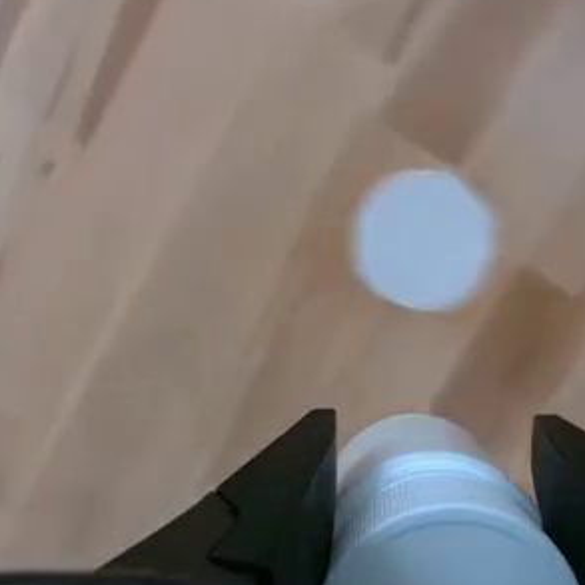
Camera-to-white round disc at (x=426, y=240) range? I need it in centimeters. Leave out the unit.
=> 20.9
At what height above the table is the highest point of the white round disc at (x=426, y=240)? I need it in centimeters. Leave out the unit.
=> 6.6
